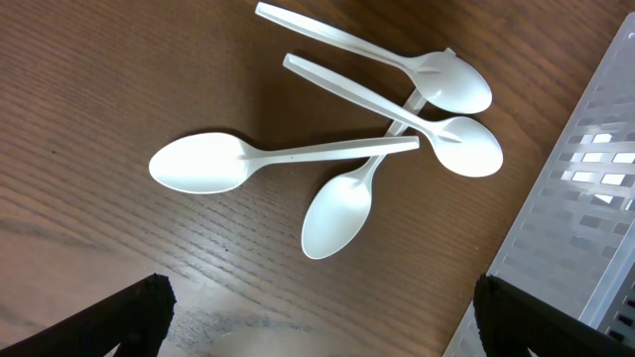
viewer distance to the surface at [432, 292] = 9.3 in
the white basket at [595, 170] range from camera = 7.5 in
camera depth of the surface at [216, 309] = 8.6 in
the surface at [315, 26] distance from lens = 8.0 in
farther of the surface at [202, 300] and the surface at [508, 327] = The surface at [202, 300]
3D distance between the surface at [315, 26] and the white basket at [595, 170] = 7.6 in
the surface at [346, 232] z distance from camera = 8.4 in
